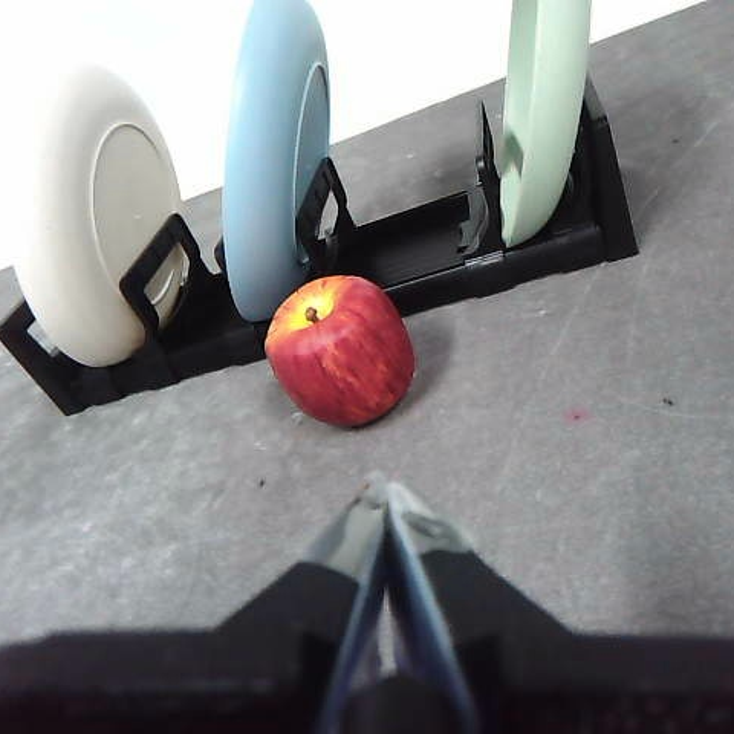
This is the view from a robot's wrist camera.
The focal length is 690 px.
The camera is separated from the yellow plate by forty centimetres.
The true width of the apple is seven centimetres.
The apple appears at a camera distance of thirty-one centimetres.
